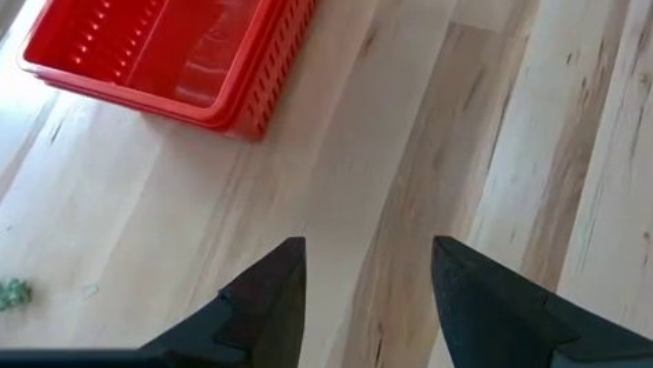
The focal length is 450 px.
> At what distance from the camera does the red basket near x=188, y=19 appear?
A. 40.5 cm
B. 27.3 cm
B. 27.3 cm
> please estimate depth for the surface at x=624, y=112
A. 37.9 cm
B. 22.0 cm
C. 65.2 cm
B. 22.0 cm
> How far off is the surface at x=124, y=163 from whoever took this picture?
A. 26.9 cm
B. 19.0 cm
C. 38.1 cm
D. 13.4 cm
A. 26.9 cm
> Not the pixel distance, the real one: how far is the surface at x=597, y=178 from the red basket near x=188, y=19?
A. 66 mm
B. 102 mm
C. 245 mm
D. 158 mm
C. 245 mm
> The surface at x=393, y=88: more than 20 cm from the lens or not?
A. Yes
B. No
A. Yes
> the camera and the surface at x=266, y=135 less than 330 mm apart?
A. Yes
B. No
A. Yes
